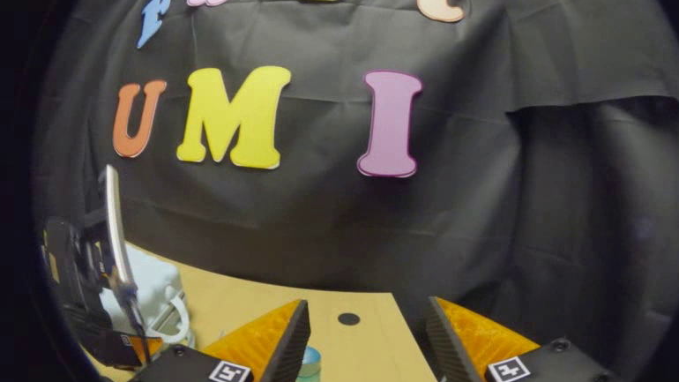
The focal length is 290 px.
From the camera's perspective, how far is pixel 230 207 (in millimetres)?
707

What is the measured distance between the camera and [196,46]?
72.4 cm

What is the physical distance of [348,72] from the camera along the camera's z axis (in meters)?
0.681

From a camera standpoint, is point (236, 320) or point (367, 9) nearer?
point (236, 320)

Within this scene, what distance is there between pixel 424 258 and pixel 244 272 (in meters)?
0.498

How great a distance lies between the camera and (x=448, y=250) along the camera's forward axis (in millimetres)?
703

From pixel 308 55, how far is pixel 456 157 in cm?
52.4

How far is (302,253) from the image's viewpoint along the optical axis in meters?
0.713

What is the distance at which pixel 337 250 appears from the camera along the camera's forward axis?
27.89 inches

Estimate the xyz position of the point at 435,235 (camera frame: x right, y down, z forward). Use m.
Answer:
(0.251, 0.138, 0.703)

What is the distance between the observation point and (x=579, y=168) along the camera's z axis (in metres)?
0.513

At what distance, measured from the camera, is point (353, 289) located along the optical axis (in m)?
0.719

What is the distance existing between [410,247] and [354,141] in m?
0.342

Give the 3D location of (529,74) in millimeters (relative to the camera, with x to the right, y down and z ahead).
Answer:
(572, -403, 637)

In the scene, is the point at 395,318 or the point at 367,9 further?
the point at 367,9

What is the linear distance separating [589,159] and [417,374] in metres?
0.675

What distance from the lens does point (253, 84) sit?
2.291 ft

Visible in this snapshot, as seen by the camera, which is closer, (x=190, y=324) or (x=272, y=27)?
(x=190, y=324)

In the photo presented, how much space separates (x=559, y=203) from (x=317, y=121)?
684 mm

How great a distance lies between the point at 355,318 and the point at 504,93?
0.829m

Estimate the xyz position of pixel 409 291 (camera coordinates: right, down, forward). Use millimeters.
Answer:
(188, 320, 716)
